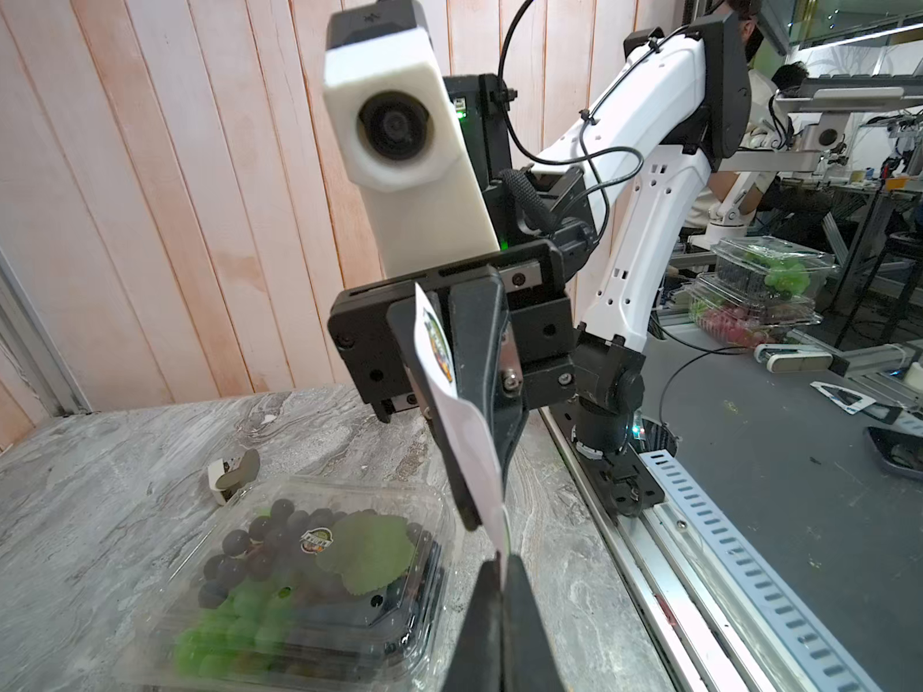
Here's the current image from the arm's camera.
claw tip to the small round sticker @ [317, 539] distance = 10.5 in.
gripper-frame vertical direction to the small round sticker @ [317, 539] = Down.
